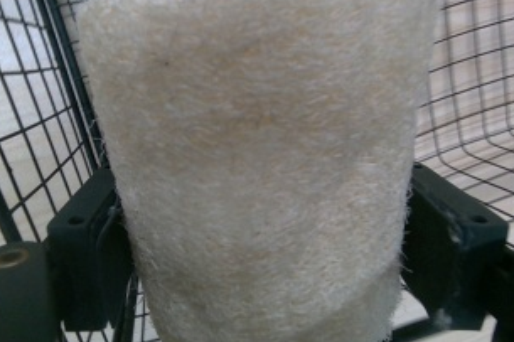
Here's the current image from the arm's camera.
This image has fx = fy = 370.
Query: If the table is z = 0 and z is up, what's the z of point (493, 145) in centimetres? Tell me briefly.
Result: Measured up from the table, point (493, 145) is at 0.0 centimeters.
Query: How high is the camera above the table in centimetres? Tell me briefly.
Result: The lens's height over the table is 15.2 centimeters.
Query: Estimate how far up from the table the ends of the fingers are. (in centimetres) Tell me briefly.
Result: The tool tip's height over the table is 4.7 centimeters.
